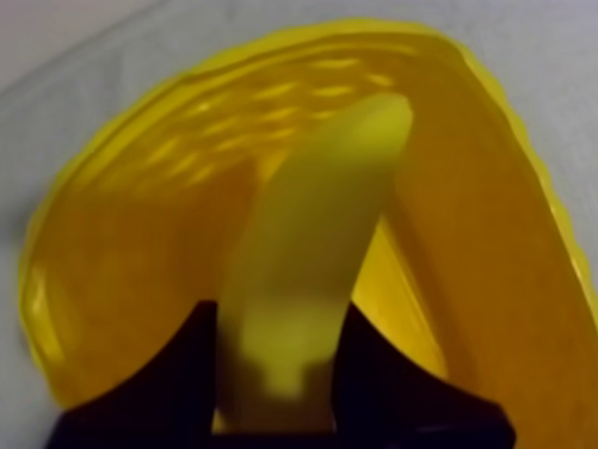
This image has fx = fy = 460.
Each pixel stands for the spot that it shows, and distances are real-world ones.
Q1. The point at [419, 116] to the point at [561, 289], how far? A rough figure will do.
A1. The 3D distance between the point at [419, 116] and the point at [561, 289] comes to 87mm.

Q2. Pick the nearer of the point at [426, 147] and the point at [540, 120].
A2. Of the point at [426, 147] and the point at [540, 120], the shallower in depth is the point at [426, 147].

Q3. Work out how much farther the point at [547, 164] lies from the camera than the point at [419, 116] does. A rough figure will do.
A3. The extra depth of the point at [547, 164] over the point at [419, 116] is 75mm.

Q4. Which one is closer to the lens, the point at [85, 294] or the point at [561, 289], in this image?
A4. Of the point at [85, 294] and the point at [561, 289], the shallower in depth is the point at [561, 289].

Q5. what is distance of the point at [367, 84] to the camera
A rough figure will do.
A5. The range from the camera to the point at [367, 84] is 176mm.

Q6. What's the 3D distance the point at [367, 84] to the point at [547, 164]? A rough figure will do.
A6. As the crow flies, the point at [367, 84] to the point at [547, 164] is 148mm.

Q7. Distance between the point at [85, 294] and the point at [540, 120] please
A rough figure will do.
A7. Going straight from the point at [85, 294] to the point at [540, 120] covers 270mm.

